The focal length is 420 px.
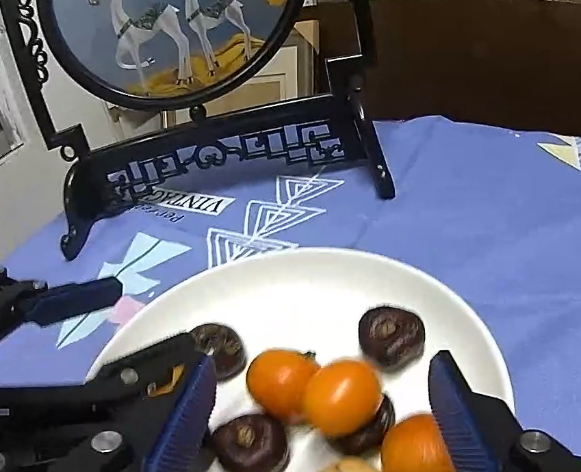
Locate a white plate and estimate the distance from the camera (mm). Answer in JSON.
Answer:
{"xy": [308, 279], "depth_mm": 307}

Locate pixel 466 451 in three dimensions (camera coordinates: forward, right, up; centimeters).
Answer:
(8.1, 4.0, -4.9)

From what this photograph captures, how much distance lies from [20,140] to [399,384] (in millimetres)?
1443

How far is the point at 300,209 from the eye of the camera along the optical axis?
17.14 inches

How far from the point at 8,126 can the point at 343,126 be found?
1256mm

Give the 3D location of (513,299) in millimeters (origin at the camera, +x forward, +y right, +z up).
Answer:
(268, 158, -44)

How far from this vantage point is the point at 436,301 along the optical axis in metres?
0.25

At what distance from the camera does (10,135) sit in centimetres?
117.6

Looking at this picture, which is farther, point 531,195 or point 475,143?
point 475,143

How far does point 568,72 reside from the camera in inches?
31.55

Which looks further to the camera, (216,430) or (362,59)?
(362,59)

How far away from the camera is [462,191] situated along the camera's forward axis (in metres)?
0.40

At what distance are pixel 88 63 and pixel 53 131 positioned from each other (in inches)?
4.04

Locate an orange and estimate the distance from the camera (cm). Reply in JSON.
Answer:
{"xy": [342, 395], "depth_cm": 17.3}

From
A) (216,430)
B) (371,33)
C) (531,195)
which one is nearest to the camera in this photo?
(216,430)

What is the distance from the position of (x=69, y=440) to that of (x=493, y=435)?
0.12 meters

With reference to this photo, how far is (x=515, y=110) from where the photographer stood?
0.93 m

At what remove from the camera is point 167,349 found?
0.17 meters

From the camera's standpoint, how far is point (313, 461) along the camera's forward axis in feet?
0.67
